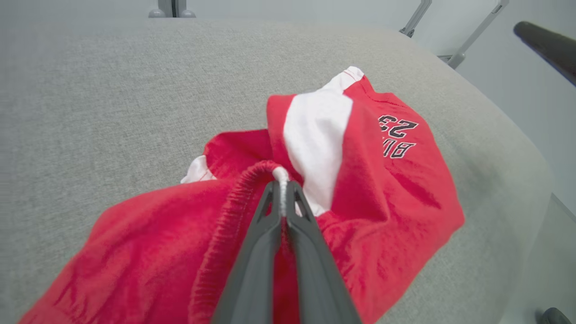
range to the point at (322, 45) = 13 in
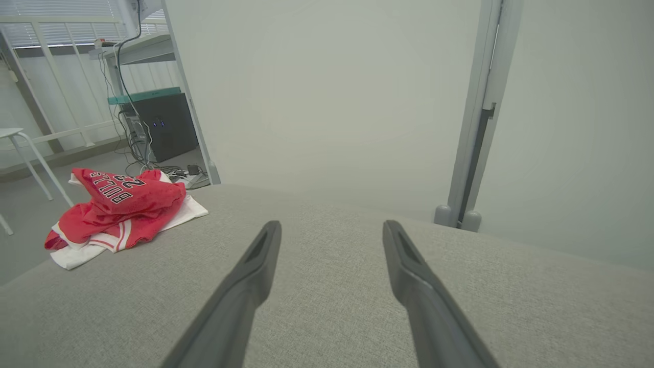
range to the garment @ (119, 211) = 15 in
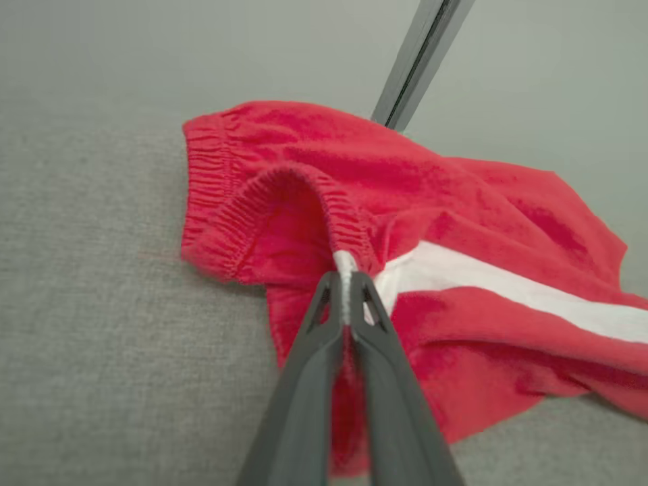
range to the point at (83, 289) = 4 in
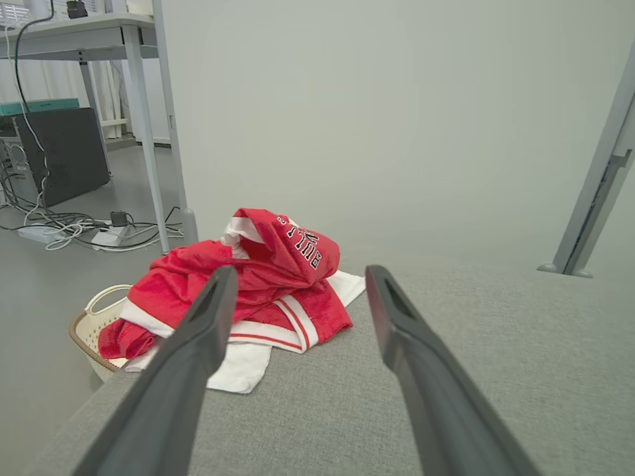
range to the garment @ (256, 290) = 12 in
